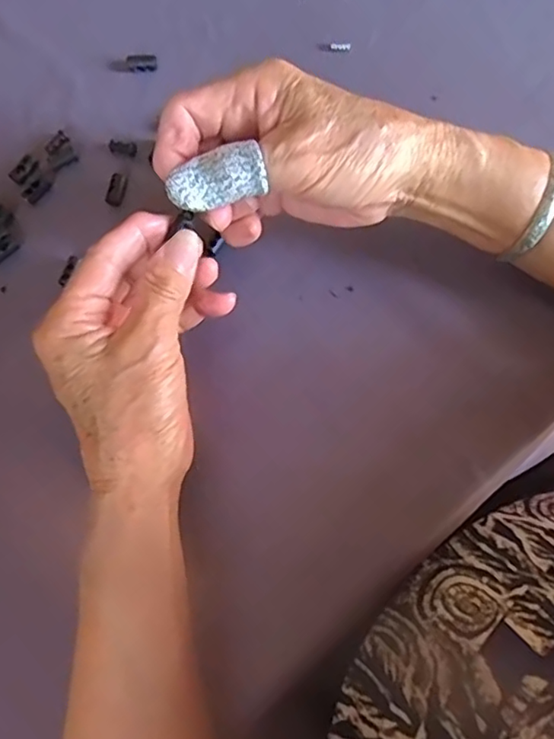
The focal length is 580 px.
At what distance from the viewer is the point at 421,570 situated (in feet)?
1.087

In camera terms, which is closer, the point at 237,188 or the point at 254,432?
the point at 237,188

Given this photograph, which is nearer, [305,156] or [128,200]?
[305,156]

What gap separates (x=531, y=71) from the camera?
0.379 meters

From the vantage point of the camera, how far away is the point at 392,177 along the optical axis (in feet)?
0.858

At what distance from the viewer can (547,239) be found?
0.936ft

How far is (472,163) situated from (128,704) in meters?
0.277

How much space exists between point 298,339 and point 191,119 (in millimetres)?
127

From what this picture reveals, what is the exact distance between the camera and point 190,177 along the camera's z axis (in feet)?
0.837

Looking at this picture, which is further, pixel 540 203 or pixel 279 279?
pixel 279 279

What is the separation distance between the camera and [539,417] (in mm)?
309

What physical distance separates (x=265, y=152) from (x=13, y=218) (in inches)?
7.38

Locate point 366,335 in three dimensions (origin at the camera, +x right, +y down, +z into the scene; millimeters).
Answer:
(51, -19, 328)

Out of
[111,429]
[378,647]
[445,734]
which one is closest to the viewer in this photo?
[111,429]

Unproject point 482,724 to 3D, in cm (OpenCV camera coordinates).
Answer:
(9.2, 15.9, 25.8)

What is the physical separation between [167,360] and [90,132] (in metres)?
0.200

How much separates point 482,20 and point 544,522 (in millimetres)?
326

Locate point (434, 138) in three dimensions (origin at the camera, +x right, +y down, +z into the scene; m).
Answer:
(0.072, -0.106, 0.264)

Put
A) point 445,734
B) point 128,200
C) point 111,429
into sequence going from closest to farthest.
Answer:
point 111,429 < point 445,734 < point 128,200

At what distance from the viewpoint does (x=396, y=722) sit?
0.288 meters

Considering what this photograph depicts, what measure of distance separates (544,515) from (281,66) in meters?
0.276

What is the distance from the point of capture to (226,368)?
31.9cm

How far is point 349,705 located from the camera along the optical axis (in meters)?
0.319
